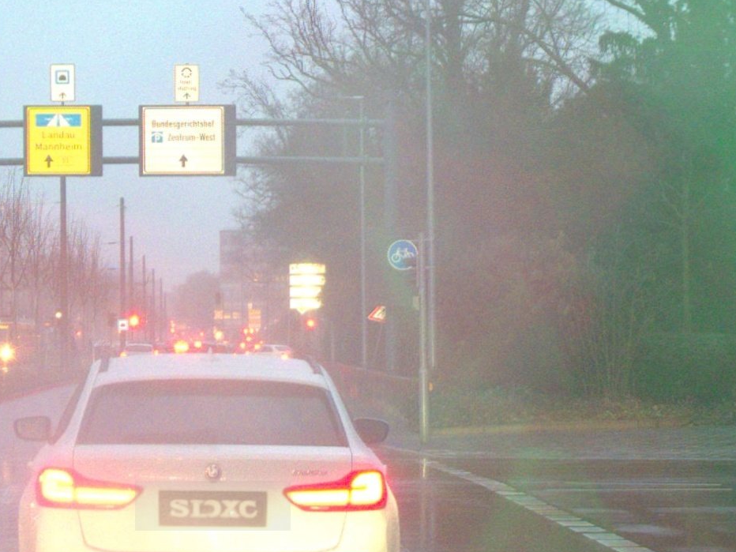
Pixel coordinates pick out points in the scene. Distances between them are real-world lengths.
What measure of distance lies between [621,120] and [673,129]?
4447mm

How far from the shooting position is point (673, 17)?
6105 cm

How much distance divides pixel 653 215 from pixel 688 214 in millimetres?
1858

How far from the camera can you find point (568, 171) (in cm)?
5554

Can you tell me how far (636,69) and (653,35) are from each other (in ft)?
3.76

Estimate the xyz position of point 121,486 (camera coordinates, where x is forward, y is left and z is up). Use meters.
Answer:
(12.00, 1.10, -0.93)

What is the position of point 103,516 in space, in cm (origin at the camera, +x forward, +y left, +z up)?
(1200, 118, -106)

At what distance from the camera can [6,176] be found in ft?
214

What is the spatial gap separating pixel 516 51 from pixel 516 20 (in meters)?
9.64

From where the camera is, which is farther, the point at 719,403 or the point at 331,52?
the point at 331,52

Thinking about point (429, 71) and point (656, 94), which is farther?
point (429, 71)

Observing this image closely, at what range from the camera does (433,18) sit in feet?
215

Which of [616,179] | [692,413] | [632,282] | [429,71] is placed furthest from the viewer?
[429,71]

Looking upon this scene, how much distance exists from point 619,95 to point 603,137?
1813 mm

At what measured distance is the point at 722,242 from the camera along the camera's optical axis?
60.9m

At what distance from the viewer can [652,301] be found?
183 feet

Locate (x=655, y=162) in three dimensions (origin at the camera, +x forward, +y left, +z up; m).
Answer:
(57.35, -6.03, 2.36)

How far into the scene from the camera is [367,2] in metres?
65.2

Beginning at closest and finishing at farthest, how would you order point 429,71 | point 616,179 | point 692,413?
point 692,413
point 616,179
point 429,71

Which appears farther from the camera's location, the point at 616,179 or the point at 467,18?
the point at 467,18

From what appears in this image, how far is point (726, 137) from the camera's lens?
59100 mm

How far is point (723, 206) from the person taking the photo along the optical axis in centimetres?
5927

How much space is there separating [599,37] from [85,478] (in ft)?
187
